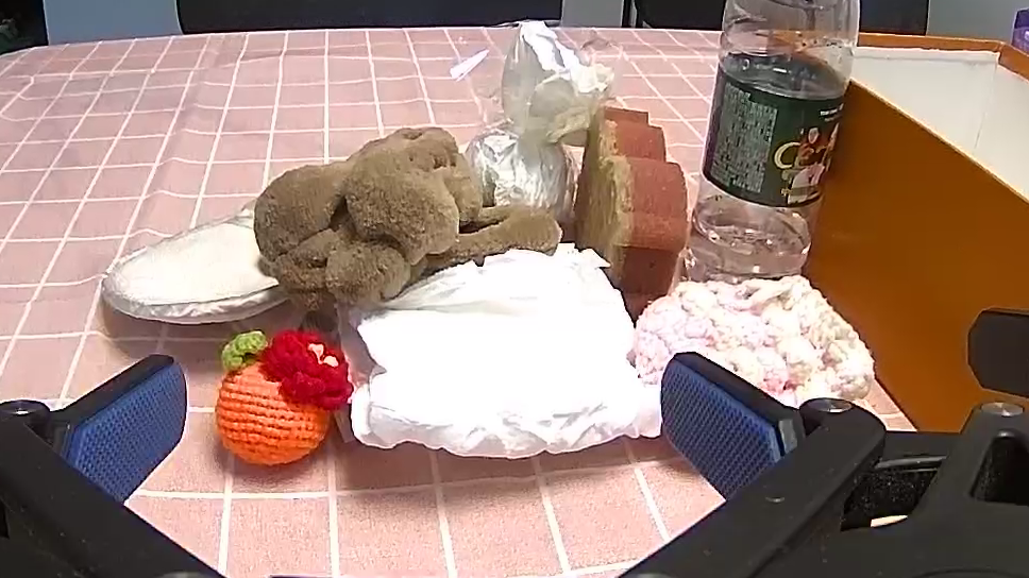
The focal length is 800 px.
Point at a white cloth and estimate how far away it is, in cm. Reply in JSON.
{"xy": [510, 354], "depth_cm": 27.0}
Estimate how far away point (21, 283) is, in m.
0.37
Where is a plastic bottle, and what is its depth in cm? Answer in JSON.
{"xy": [793, 9], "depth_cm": 29.7}
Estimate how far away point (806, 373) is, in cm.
26.8
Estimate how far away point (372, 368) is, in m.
0.27
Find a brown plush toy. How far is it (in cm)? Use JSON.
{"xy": [392, 215], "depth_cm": 27.1}
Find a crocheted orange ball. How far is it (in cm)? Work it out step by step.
Location: (262, 426)
Opposite edges: (219, 391), (310, 452)
Size in the image = √((310 − 219)² + (452 − 391)²) = 110 px
Actual size ≈ 3.8 cm
Distance = focal length × actual size / size in the image = 800 × 3.8 / 110 = 27.6 cm
